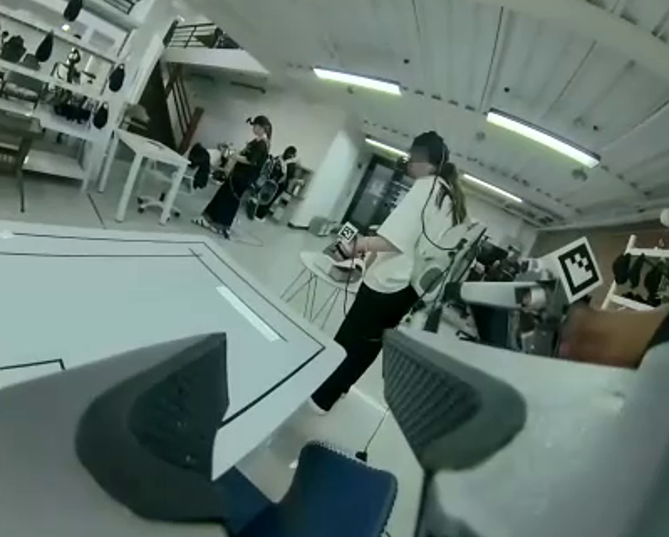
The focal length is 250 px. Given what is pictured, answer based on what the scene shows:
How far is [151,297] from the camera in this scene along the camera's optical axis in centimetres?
42.9

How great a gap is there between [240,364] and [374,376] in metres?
1.772

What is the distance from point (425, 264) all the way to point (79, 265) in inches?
46.22

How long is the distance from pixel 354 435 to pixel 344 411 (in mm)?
162

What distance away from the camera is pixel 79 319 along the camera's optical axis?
0.934ft

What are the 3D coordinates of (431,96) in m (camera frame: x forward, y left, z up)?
(2.757, -1.345, 2.155)

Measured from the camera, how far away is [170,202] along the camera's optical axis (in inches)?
86.71

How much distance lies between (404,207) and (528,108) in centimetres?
241.2

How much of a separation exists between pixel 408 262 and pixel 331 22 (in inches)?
107.12

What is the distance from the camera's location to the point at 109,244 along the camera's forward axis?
46.2 cm

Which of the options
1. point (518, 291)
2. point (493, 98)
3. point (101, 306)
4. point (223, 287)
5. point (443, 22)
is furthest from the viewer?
point (493, 98)

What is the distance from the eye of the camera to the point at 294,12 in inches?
74.61

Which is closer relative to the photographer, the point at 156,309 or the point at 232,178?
the point at 156,309

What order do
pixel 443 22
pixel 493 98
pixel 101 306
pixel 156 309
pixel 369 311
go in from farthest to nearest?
pixel 493 98
pixel 443 22
pixel 369 311
pixel 156 309
pixel 101 306

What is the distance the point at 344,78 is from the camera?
8.164ft

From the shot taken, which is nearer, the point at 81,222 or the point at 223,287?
the point at 223,287

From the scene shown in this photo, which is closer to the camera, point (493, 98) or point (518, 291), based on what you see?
point (518, 291)

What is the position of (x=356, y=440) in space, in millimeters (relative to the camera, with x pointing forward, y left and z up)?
(1349, -138, -959)

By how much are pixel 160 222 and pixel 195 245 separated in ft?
6.936

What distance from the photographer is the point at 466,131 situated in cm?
322.0

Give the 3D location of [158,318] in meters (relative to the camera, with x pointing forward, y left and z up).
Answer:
(0.401, 0.311, -0.103)

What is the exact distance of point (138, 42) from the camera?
1.559 m

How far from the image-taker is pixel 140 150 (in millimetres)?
1636
